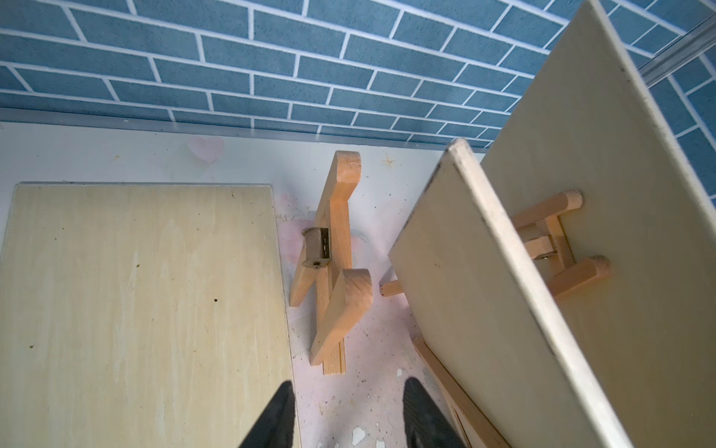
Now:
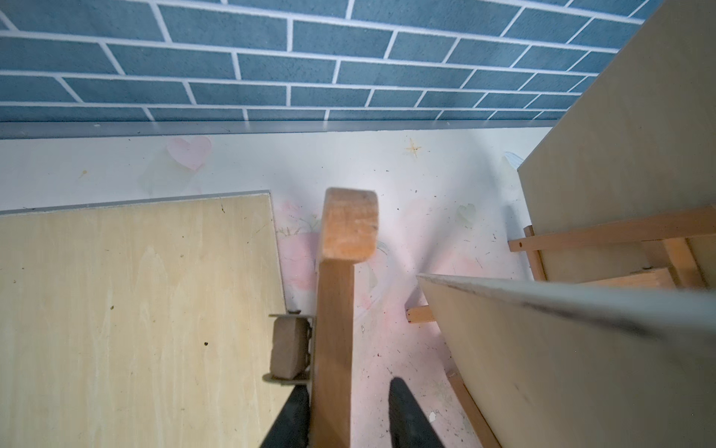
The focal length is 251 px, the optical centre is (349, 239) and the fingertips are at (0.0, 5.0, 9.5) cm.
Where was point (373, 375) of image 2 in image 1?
[352, 336]
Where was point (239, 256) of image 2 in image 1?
[245, 233]
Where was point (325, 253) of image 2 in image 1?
[337, 179]
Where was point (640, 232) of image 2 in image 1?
[534, 215]
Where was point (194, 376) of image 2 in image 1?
[205, 325]
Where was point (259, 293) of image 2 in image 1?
[260, 263]
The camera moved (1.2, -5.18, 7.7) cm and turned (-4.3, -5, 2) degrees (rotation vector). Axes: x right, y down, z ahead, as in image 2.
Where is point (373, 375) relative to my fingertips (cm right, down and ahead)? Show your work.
Match in image 1: (352, 336)
Lens distortion: small
Corrected for the turn = (352, 336) rotated by (4.3, 5, -2) degrees = (377, 315)
Disparity in y = 315 − 375 = -60 px
Pixels from centre = 315 − 239 = 76 px
Depth = (focal length × move down − pixels from centre × move ahead) / disparity = (251 × (-5.18) − 76 × 7.7) / (-60) = (-1300.18 − 585.2) / (-60) = -1885.38 / (-60) = 31.4 cm
Right of the camera ≈ 3.0 cm
Down from the camera ≈ 15.8 cm
Offset = (right, down, depth) − fingertips = (3.0, 15.8, 31.4) − (0.0, 5.0, 9.5) = (3.0, 10.8, 21.9) cm
Between the fingers? no
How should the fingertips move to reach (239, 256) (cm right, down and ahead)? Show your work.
Match in image 1: (245, 233)
Lens distortion: small
Corrected for the turn = (245, 233) rotated by (4.3, 5, -2) degrees = (269, 218)
Disparity in y = 218 − 256 = -38 px
Pixels from centre = 218 − 239 = -21 px
Depth = (focal length × move down − pixels from centre × move ahead) / disparity = (251 × (-5.18) − (-21) × 7.7) / (-38) = (-1300.18 − (-161.7)) / (-38) = -1138.48 / (-38) = 30.0 cm
Right of the camera ≈ -13.1 cm
Down from the camera ≈ 1.8 cm
Offset = (right, down, depth) − fingertips = (-13.1, 1.8, 30.0) − (0.0, 5.0, 9.5) = (-13.1, -3.2, 20.5) cm
Between the fingers? no
